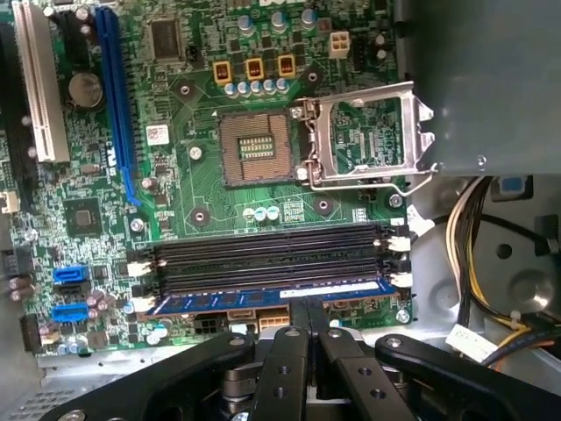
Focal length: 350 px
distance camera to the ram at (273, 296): 0.19 m
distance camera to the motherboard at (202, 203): 0.21 m
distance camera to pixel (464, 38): 0.14 m
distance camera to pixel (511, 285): 0.22 m
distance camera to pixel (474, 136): 0.14 m
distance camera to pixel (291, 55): 0.19 m
